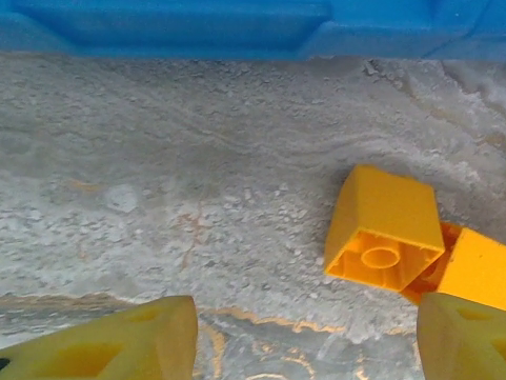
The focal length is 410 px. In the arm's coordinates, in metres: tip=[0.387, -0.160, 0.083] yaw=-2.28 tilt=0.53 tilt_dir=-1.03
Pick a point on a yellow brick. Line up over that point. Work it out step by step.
Yellow brick: pixel (384, 236)
Going straight down, the gripper lands at: (273, 264)
Error right in the picture ≈ 0.032 m
Error up in the picture ≈ 0.013 m
Picture right, in the arm's axes = (cos(yaw), sin(yaw)) = (cos(-2.28), sin(-2.28)) = (-0.651, -0.759)
Picture up, in the arm's axes = (-sin(yaw), cos(yaw)) = (0.759, -0.651)
Move = error right × picture right + error up × picture up = 0.032 × (-0.651, -0.759) + 0.013 × (0.759, -0.651) = (-0.011, -0.033) m
New position = tip + move = (0.387, -0.160) + (-0.011, -0.033) = (0.376, -0.193) m
Distance to move = √((-0.011)² + (-0.033)²) = 0.035 m
Already lined up (within 0.02 m)? 0.035 ≥ 0.02, so no
